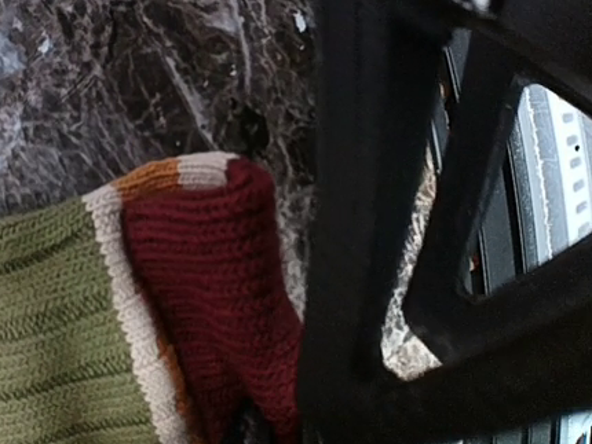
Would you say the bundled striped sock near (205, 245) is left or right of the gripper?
left

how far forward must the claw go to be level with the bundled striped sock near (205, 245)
about 6 millimeters

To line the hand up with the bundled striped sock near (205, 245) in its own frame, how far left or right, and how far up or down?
15 millimeters left, 41 millimeters up

